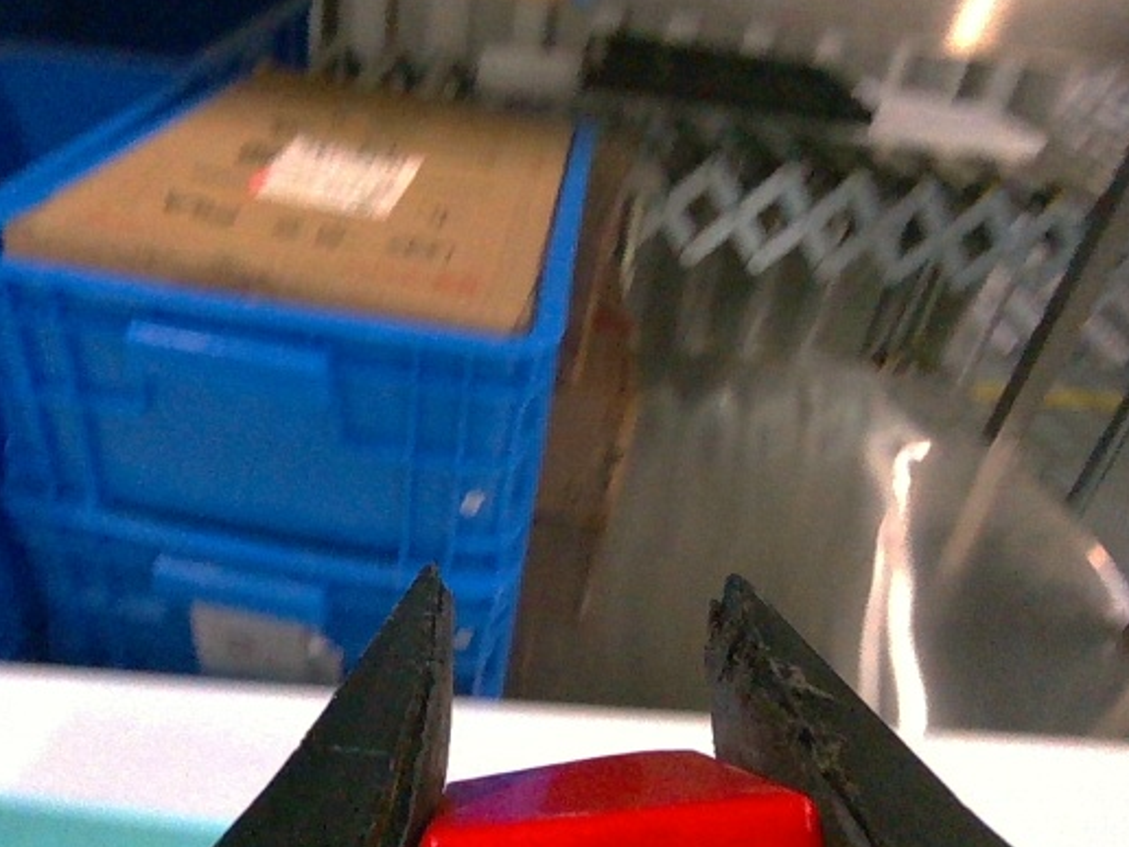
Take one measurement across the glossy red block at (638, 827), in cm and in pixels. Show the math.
Actual size ≈ 3.2 cm
Opposite edges: (432, 827), (819, 827)
Apparent size = 819 - 432 = 387 px
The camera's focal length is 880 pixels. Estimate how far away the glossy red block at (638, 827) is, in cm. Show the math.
Depth = focal length × actual size / apparent size = 880 × 3.2 / 387 = 7.3 cm
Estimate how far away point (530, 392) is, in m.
0.443
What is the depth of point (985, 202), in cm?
136.4
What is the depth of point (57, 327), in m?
0.449
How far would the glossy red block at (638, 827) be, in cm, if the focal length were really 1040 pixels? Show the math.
Depth = focal length × actual size / apparent size = 1040 × 3.2 / 387 = 8.6 cm
